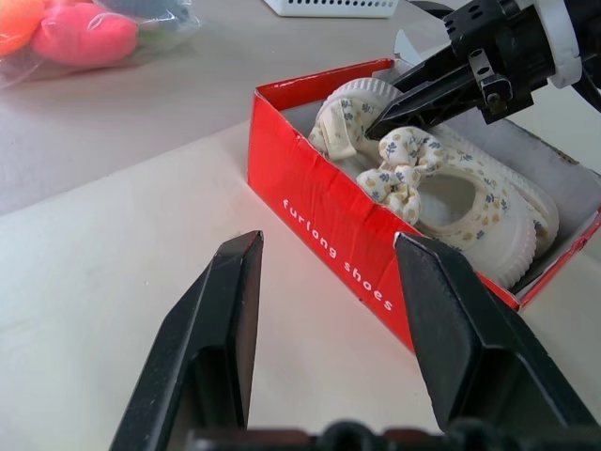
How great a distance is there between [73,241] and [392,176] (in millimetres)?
193

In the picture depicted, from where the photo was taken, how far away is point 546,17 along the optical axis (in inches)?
7.26

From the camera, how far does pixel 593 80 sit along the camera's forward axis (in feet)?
0.66

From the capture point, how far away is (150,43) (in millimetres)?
369

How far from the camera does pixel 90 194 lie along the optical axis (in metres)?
0.25

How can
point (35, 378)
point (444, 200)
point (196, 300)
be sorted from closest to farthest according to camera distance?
point (196, 300) → point (35, 378) → point (444, 200)

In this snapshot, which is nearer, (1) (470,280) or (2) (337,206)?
(1) (470,280)

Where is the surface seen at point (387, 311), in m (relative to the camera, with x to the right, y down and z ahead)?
(0.052, 0.050, 0.218)

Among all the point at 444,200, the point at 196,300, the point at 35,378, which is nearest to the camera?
the point at 196,300

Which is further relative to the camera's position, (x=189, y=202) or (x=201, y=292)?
(x=189, y=202)

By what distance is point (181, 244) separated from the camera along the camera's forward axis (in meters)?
0.24

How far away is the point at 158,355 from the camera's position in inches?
2.43

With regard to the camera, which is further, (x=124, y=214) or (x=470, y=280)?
(x=124, y=214)

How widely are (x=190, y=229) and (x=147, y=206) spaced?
0.04m

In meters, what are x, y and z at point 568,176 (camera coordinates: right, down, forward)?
(0.190, -0.036, 0.257)

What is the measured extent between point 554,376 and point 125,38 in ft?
1.32

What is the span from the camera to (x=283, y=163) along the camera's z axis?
0.23 meters

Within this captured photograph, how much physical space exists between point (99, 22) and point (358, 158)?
0.864 feet

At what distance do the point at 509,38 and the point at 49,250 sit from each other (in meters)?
0.28

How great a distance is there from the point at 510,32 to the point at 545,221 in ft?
0.38

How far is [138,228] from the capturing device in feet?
0.78

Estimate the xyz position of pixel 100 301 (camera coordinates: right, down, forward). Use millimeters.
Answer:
(-108, 40, 199)

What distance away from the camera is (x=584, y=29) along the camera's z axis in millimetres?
185
